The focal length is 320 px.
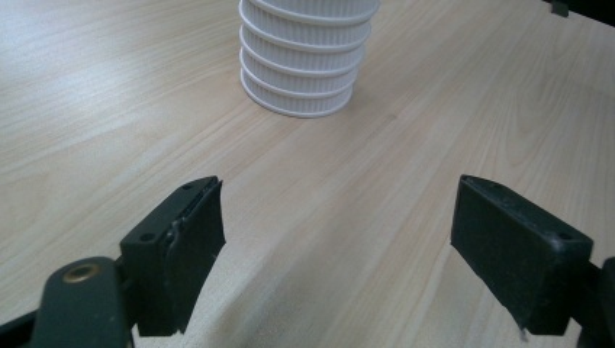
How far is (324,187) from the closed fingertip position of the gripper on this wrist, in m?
0.055

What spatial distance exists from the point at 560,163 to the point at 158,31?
1.003ft

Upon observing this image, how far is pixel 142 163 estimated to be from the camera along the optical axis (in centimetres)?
16.2

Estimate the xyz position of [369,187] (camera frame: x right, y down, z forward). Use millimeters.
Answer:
(34, 7, 174)

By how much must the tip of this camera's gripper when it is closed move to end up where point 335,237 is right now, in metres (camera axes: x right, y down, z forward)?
(0.004, 0.023, 0.038)

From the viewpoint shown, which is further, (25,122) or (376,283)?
(25,122)

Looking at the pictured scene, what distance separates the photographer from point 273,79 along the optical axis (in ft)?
0.603

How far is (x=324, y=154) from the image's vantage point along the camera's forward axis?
184 mm

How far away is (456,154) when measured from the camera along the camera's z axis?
0.202 meters

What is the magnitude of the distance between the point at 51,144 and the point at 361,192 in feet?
0.535

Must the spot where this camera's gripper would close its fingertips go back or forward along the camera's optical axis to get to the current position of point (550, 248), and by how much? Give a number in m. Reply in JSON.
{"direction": "back", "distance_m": 0.051}

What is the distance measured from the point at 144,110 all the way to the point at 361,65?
6.39 inches

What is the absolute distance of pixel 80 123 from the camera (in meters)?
0.171

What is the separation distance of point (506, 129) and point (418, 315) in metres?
0.164

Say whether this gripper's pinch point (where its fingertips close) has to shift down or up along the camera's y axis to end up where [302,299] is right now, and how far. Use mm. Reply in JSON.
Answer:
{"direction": "down", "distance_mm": 45}

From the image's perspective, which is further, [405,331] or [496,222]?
[405,331]

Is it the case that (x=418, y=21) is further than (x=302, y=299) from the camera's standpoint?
Yes

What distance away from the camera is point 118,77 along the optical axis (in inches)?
7.83

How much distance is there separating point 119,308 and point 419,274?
0.128 m

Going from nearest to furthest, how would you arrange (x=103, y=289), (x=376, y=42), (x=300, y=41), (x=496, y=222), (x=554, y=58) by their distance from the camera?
(x=103, y=289) < (x=496, y=222) < (x=300, y=41) < (x=376, y=42) < (x=554, y=58)

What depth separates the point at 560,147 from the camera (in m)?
0.225

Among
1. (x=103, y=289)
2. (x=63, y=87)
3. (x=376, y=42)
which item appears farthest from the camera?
(x=376, y=42)

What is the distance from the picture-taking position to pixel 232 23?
262mm

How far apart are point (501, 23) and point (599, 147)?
0.628 ft

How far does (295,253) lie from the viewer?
0.143 meters

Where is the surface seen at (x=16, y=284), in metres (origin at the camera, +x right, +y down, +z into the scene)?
(-0.110, 0.042, 0.119)

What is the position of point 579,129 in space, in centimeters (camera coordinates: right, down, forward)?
(21.2, -3.5, 24.3)
